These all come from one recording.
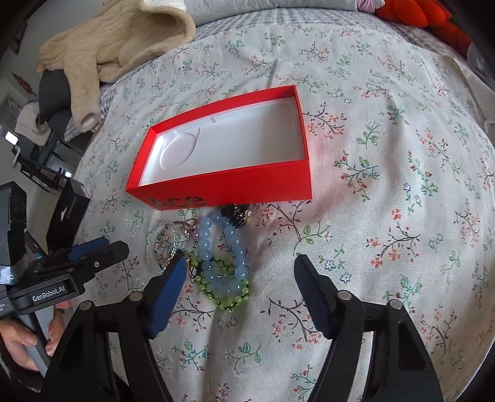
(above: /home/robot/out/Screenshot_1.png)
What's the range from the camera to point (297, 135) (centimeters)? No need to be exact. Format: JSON {"estimate_cm": 14}
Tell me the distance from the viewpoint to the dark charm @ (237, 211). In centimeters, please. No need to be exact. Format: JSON {"estimate_cm": 18}
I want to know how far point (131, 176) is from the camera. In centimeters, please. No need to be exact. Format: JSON {"estimate_cm": 18}
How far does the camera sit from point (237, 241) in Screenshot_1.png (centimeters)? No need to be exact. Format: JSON {"estimate_cm": 18}
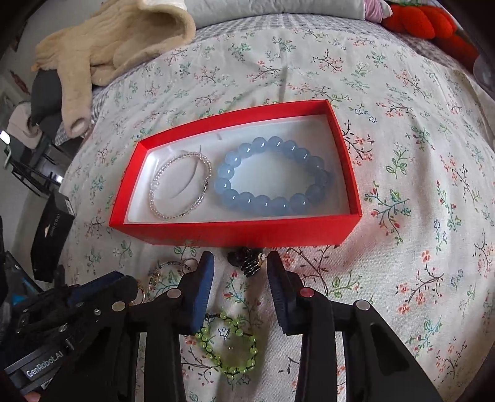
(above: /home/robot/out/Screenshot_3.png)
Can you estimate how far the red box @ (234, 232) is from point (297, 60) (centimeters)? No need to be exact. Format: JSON {"estimate_cm": 31}
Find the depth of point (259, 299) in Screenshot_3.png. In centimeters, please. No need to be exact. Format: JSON {"estimate_cm": 13}
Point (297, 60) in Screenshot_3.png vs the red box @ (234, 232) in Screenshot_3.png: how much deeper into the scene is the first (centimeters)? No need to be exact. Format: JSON {"estimate_cm": 13}
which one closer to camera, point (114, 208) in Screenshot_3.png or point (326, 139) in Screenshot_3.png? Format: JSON {"estimate": "point (326, 139) in Screenshot_3.png"}
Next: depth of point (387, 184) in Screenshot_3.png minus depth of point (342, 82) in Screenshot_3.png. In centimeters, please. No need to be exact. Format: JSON {"estimate_cm": -7}
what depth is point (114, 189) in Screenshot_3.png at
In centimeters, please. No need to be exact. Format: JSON {"estimate_cm": 23}
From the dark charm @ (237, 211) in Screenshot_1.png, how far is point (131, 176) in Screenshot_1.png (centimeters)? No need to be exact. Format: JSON {"estimate_cm": 12}
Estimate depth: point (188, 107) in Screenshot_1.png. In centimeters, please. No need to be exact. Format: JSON {"estimate_cm": 28}
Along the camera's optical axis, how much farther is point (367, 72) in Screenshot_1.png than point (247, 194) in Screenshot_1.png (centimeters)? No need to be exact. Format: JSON {"estimate_cm": 4}
